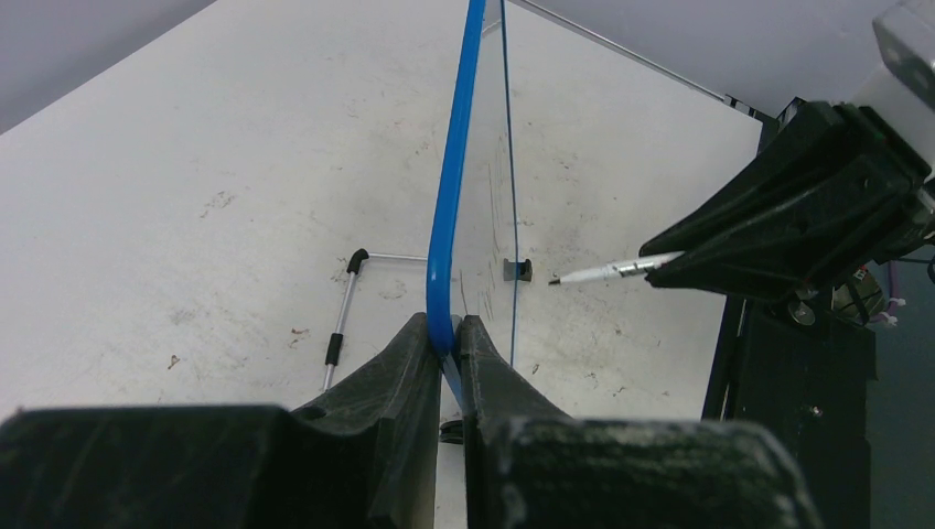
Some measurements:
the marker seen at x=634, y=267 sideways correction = right: 4.1 inches
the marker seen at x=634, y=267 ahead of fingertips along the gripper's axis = 4.0 inches
